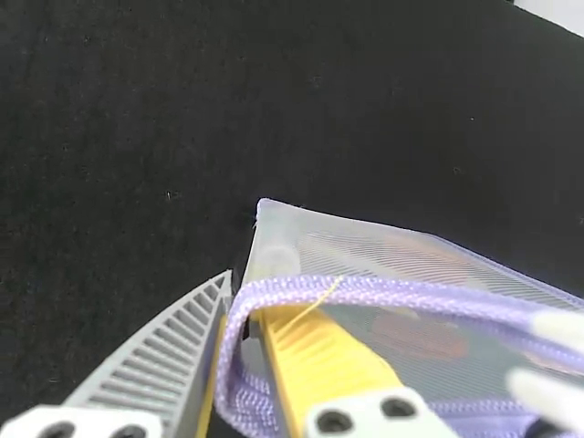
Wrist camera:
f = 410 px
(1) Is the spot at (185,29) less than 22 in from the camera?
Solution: yep
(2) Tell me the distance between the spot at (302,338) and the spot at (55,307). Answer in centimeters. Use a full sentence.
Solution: The Euclidean distance from the spot at (302,338) to the spot at (55,307) measures 20.2 cm.
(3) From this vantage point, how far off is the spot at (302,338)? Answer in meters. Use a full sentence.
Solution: From the lens, the spot at (302,338) is about 0.098 m away.
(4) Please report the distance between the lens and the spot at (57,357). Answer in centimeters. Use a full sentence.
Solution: The depth of the spot at (57,357) is 24.6 cm.
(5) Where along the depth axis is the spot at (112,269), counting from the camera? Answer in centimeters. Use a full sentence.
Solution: The distance from the camera to the spot at (112,269) is 24.8 cm.
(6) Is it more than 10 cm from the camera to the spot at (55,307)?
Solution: yep
